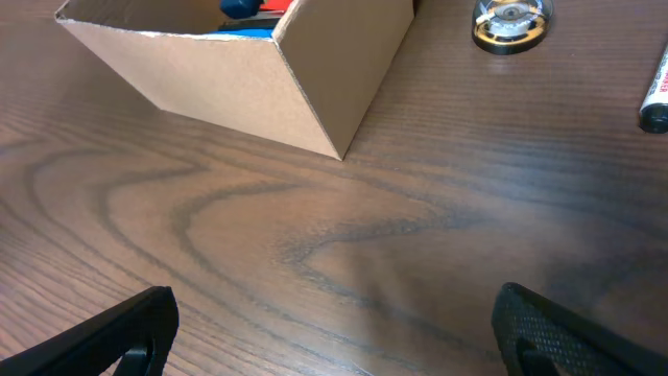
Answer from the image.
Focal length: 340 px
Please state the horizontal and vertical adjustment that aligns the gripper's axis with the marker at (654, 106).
15.9 centimetres right, then 3.9 centimetres up.
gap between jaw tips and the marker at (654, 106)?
Roughly 18.9 centimetres.
